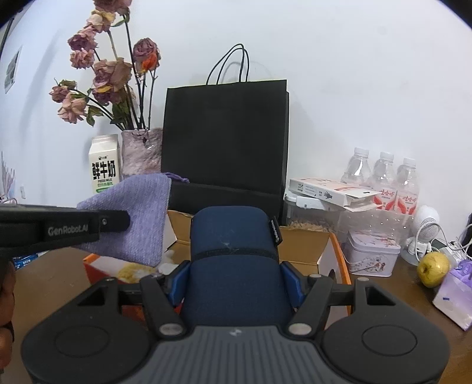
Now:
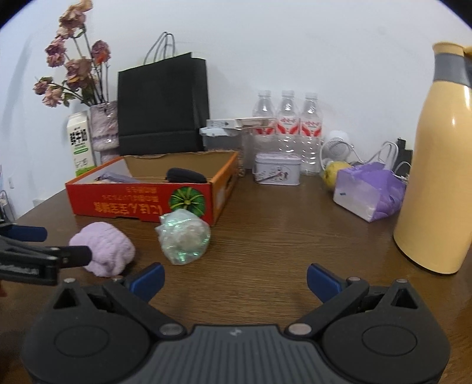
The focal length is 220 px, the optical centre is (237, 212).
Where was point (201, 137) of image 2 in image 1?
[286, 205]
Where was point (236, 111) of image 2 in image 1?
[319, 169]
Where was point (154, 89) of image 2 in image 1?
[222, 123]
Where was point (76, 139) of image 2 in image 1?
[100, 172]
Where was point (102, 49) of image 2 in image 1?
[150, 51]
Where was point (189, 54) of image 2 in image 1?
[284, 81]
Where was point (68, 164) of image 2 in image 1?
[87, 192]
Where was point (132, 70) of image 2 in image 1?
[189, 89]
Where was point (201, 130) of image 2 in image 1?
[287, 196]
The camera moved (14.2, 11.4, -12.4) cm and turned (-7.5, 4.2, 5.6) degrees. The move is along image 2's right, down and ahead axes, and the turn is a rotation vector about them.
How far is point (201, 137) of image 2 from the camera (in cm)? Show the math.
In image 1: (286, 205)
Lens distortion: too large to triangulate
Depth ≈ 51.9 cm
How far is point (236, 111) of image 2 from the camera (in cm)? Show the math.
In image 1: (319, 169)
Lens distortion: too large to triangulate
Depth ≈ 57.3 cm
